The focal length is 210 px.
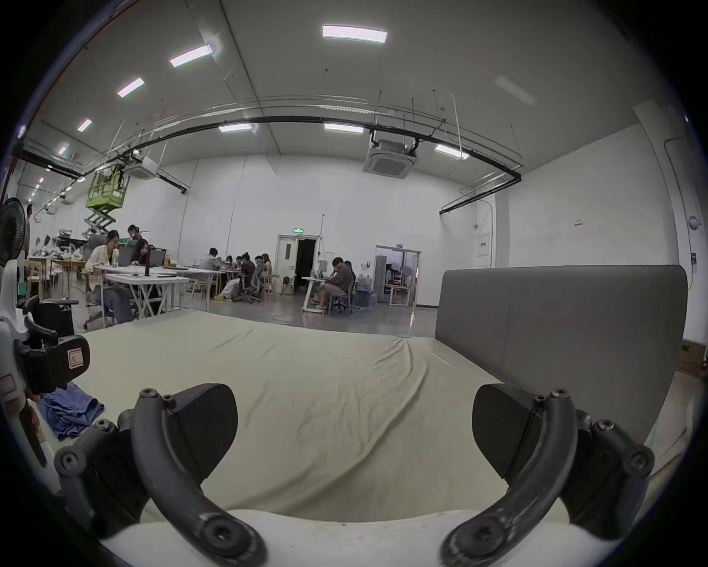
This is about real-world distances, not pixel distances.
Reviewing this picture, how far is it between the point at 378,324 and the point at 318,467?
13.112ft

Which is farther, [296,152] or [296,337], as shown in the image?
[296,152]

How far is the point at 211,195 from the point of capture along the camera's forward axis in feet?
21.270

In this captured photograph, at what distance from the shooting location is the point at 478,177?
648.3cm

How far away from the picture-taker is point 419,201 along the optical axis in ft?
24.109

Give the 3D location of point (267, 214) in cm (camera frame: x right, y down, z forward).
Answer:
(-308.0, -246.9, 681.7)

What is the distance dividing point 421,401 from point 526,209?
817.6 centimetres

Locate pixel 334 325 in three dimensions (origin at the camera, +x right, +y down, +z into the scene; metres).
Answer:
(-0.347, 0.746, 3.719)

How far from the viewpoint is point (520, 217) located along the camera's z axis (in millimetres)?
5778

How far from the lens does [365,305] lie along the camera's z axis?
6.309 metres

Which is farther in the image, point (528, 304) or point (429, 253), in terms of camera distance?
point (429, 253)

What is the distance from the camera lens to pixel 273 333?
1.181 meters

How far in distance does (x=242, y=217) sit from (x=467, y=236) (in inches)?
340.54

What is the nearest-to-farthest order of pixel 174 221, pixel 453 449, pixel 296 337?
pixel 453 449
pixel 296 337
pixel 174 221

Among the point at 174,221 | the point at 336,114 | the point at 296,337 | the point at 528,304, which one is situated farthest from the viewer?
the point at 174,221

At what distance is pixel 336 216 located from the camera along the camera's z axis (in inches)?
279.84

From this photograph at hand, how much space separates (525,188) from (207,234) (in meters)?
11.856

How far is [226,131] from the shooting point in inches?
185.44

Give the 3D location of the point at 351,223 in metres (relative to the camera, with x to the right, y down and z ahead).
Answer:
(-0.068, -2.122, 7.168)

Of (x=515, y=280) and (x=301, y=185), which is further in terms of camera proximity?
(x=301, y=185)

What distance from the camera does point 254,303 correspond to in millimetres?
4686

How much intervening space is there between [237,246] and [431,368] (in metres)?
7.600

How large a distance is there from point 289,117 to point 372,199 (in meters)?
4.619
